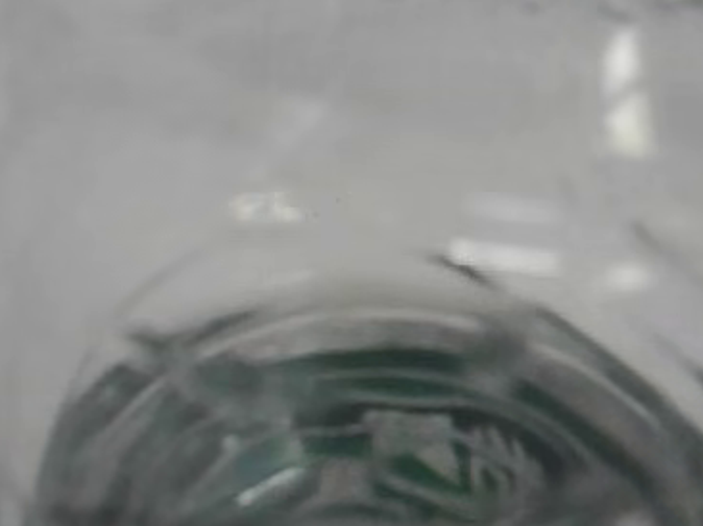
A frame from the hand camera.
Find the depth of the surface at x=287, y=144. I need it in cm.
The camera is 34.6 centimeters from the surface at x=287, y=144.

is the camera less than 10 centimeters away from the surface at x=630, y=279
No

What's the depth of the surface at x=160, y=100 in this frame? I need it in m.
Somewhere near 0.373 meters.

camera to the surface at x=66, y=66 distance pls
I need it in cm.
About 40.0 centimeters.

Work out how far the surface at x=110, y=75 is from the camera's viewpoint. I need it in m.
Close to 0.393 meters.

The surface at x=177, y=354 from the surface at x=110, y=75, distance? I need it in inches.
Roughly 7.7 inches in a straight line.

